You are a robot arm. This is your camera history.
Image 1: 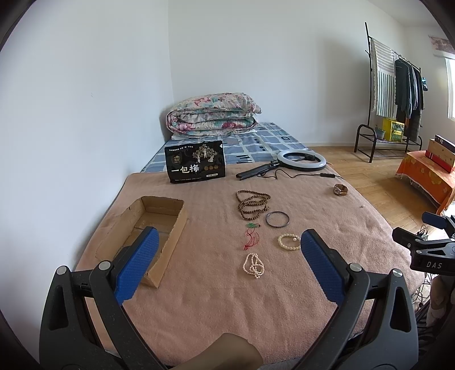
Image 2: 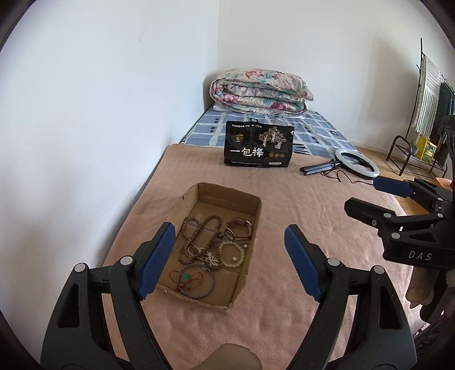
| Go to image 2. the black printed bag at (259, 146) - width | 15.0 centimetres |
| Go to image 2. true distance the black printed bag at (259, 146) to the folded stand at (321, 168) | 25.6 centimetres |
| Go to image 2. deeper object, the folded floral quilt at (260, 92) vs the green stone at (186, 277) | the folded floral quilt |
